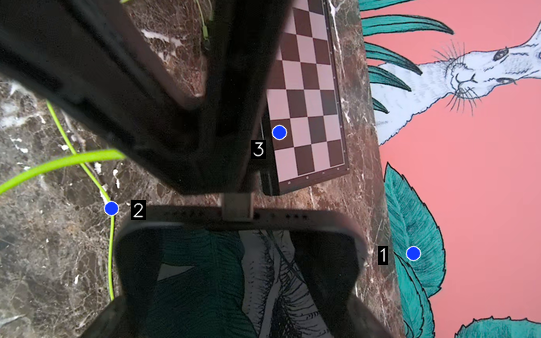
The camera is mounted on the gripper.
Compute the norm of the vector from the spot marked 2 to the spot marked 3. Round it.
about 0.18 meters
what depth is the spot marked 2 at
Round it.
about 0.20 meters
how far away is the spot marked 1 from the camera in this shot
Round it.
about 0.55 meters
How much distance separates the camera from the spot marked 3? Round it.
about 0.30 meters
